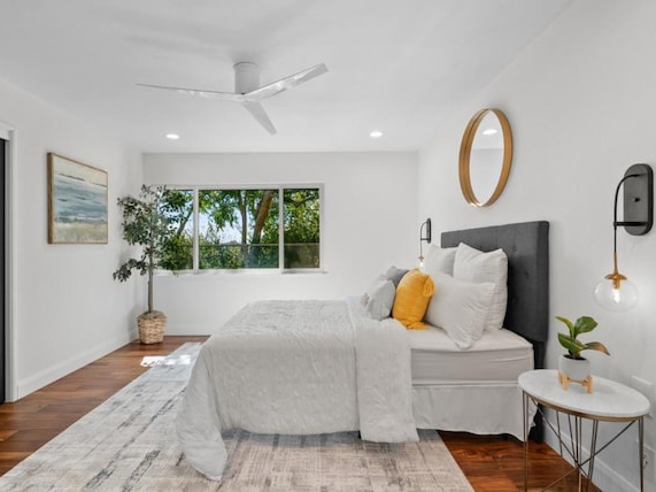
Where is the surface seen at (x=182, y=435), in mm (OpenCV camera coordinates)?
(-800, 1034, 2087)

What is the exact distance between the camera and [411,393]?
2282 mm

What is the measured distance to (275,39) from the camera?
7.74 ft

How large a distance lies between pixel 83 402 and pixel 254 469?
5.63 feet

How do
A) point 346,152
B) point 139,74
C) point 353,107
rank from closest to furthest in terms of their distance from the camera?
point 139,74
point 353,107
point 346,152

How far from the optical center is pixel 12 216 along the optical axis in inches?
117

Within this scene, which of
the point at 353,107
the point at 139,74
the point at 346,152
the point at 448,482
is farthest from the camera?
the point at 346,152

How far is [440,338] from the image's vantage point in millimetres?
2373

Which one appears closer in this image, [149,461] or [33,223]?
[149,461]

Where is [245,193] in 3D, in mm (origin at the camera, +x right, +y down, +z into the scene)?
(-1148, -724, 5299)

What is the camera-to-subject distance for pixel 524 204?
2.58 metres

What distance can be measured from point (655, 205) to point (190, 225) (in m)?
4.91

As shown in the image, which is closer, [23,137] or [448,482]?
[448,482]

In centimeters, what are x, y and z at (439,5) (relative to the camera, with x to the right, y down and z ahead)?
(58, -126, 204)

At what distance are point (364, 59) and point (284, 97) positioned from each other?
2.90ft

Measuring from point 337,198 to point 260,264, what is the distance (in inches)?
54.9

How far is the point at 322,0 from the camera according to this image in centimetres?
198

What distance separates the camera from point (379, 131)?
4284 millimetres

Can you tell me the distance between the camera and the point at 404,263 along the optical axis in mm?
5235

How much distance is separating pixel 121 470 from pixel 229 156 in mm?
3983

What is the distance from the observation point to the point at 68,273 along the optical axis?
363 cm

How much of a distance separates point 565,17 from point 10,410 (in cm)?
444

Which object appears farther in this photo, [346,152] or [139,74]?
[346,152]
